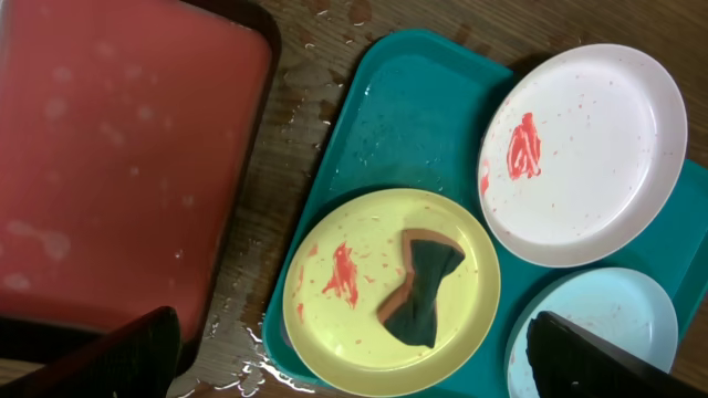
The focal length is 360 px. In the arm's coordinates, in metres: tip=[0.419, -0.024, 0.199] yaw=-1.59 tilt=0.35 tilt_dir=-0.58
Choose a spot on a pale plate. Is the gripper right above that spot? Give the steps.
Pale plate: pixel (608, 299)
Spot straight below the gripper: (308, 202)
Error right in the picture ≈ 0.299 m
Error up in the picture ≈ -0.104 m
Picture right, in the arm's axes = (cos(yaw), sin(yaw)) = (cos(-1.59), sin(-1.59)) = (-0.019, -1.000)
Picture up, in the arm's axes = (-sin(yaw), cos(yaw)) = (1.000, -0.019)
Move = error right · picture right + error up · picture up = 0.299 · (-0.019, -1.000) + (-0.104) · (1.000, -0.019) = (-0.110, -0.297) m
New position = tip + move = (0.419, -0.024) + (-0.110, -0.297) = (0.309, -0.321) m
Distance to move = √((-0.110)² + (-0.297)²) = 0.317 m
Lined up (within 0.02 m)? 0.317 ≥ 0.02, so no
